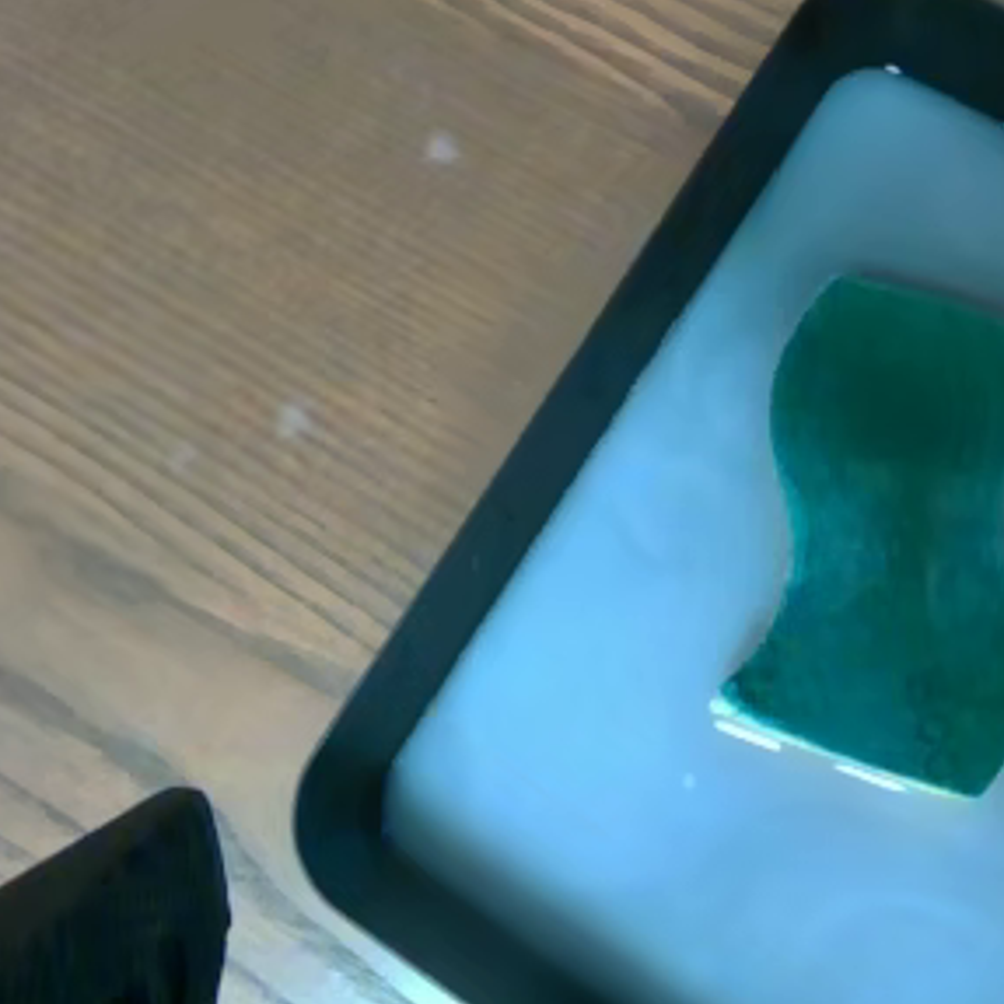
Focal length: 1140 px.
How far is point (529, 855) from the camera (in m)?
0.288
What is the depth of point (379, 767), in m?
0.288
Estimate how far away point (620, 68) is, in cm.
33.4
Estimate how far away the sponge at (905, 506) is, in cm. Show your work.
True size ≈ 11.5 cm
Edge pixels: (861, 772), (940, 296)
Size in the image = √((940 − 861)² + (772 − 296)²) = 483 px
Distance from the camera = focal length × true size ÷ size in the image = 1140 × 11.5 ÷ 483 = 27.1 cm
